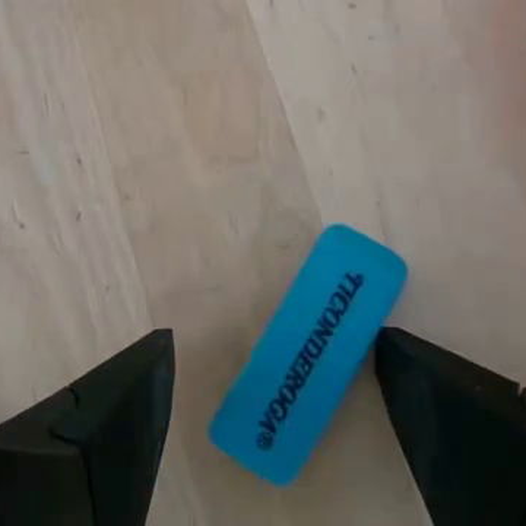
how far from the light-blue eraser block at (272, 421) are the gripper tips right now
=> 0.7 inches
